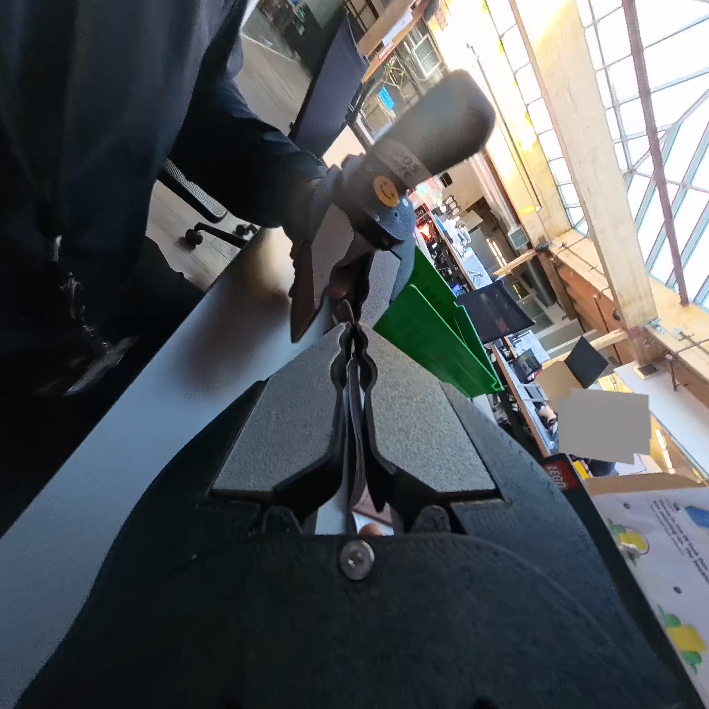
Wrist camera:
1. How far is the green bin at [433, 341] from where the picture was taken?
I'd say 38.3 cm.
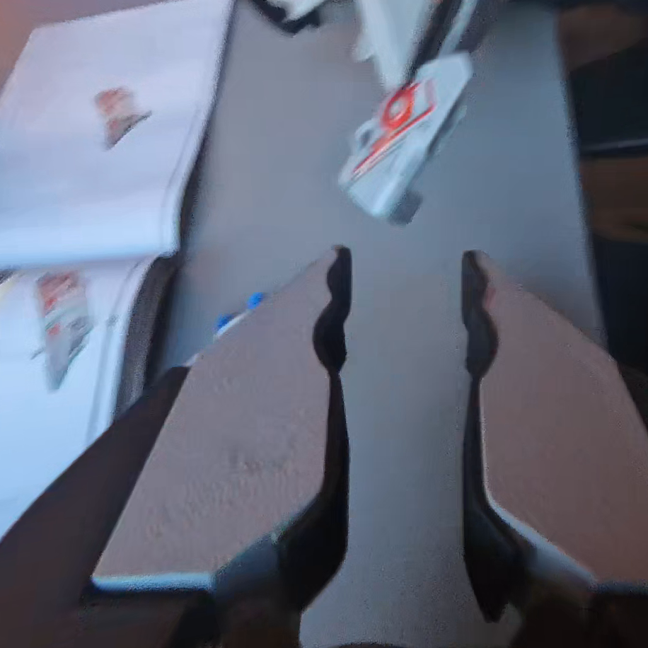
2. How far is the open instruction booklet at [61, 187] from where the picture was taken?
I'd say 28.7 cm.
